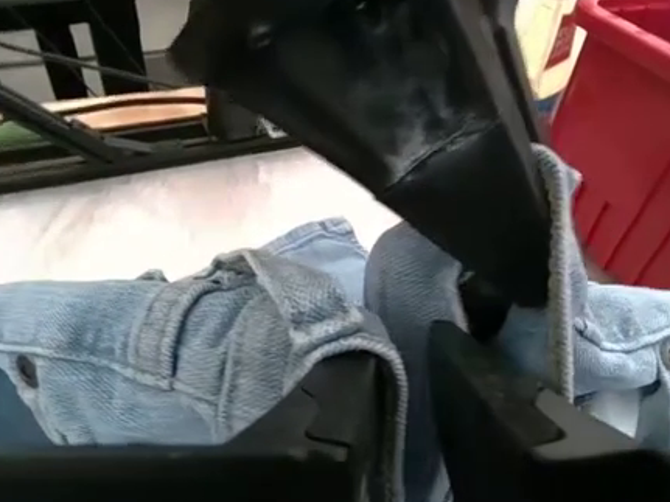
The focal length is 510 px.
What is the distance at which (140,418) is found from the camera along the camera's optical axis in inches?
4.56

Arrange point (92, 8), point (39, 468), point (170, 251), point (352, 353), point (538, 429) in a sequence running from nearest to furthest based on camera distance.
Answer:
1. point (39, 468)
2. point (538, 429)
3. point (352, 353)
4. point (170, 251)
5. point (92, 8)

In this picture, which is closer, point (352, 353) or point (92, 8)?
point (352, 353)

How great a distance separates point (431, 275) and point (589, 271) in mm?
452

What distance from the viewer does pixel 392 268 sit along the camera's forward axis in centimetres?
11.3

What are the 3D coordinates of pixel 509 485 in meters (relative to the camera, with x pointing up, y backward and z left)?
(-0.030, -0.062, -0.022)

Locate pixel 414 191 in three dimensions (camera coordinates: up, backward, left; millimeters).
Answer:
(11, -97, -15)

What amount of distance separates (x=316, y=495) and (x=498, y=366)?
53 mm

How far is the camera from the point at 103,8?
0.728m

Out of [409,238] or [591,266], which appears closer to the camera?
[409,238]

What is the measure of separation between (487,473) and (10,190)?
1.825 feet

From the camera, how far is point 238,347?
10.5 cm

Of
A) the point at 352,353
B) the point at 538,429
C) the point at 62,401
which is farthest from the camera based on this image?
the point at 62,401

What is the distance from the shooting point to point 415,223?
0.328 ft

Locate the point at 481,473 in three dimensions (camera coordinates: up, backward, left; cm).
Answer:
(-3.3, -7.2, -2.1)

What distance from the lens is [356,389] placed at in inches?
2.84

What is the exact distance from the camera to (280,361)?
100mm

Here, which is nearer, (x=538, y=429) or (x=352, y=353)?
(x=538, y=429)

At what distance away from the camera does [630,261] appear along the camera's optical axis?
1.459 feet

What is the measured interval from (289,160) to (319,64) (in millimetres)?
502

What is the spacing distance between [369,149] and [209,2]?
3.8 centimetres

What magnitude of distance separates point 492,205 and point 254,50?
54 millimetres

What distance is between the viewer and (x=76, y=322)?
0.400ft
